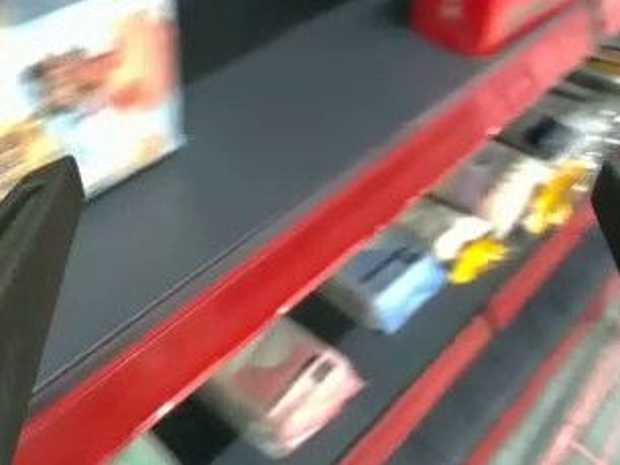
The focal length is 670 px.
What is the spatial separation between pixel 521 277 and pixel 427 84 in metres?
0.531

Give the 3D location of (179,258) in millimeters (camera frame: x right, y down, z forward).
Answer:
(-68, 14, 341)

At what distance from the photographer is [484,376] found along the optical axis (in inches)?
49.34

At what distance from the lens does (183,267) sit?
13.24 inches

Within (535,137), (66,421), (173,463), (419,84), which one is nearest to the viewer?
(66,421)

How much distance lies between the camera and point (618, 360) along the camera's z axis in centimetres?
139.0

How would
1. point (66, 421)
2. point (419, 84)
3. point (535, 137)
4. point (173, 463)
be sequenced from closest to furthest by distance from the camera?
point (66, 421) < point (419, 84) < point (173, 463) < point (535, 137)

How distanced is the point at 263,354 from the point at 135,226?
43.3 centimetres

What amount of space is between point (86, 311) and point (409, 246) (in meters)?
0.611

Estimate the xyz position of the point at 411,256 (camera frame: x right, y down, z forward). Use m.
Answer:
(0.128, 0.031, 0.868)

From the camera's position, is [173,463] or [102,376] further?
[173,463]

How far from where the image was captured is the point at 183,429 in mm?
747

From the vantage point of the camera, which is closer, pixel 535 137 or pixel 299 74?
pixel 299 74

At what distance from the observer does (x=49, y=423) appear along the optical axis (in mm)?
286

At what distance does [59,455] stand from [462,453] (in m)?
0.980

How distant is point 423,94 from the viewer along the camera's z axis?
448 mm

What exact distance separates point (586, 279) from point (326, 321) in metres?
0.796

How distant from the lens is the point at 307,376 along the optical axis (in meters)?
0.747

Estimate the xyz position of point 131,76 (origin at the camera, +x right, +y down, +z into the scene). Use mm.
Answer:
(-93, -81, 339)

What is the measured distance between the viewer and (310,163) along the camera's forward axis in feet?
1.287

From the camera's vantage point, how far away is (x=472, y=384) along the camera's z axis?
1243 millimetres

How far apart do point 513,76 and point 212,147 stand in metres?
0.234

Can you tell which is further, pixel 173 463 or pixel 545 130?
pixel 545 130
